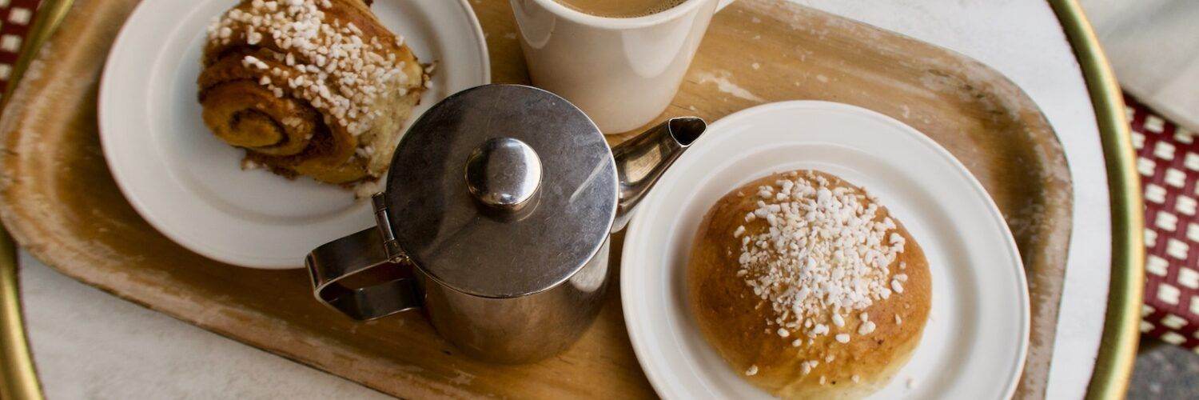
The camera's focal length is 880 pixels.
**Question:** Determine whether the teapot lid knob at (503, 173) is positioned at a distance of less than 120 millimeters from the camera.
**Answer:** no

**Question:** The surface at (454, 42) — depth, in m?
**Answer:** approximately 0.478 meters

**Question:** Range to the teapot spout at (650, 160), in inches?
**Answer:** approximately 14.2 inches

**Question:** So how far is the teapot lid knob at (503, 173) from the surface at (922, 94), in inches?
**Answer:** approximately 12.1 inches

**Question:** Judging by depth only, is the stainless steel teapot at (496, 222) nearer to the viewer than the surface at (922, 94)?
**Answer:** yes

